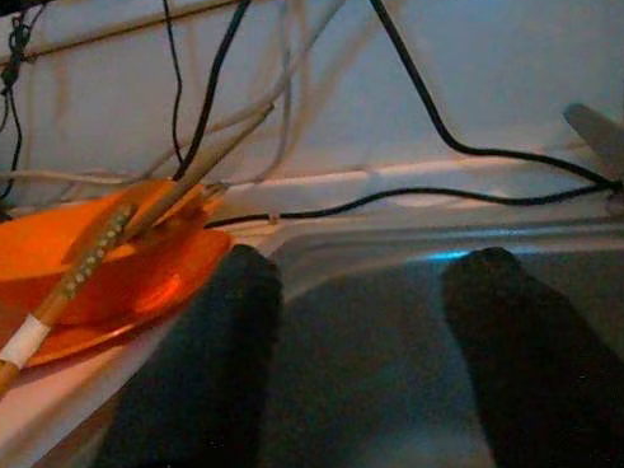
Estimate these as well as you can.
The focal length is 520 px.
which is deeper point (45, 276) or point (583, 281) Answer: point (583, 281)
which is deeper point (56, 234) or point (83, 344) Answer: point (56, 234)
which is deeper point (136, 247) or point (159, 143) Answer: point (159, 143)
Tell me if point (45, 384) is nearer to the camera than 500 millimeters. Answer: Yes
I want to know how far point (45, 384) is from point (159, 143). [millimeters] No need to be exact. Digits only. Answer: 283
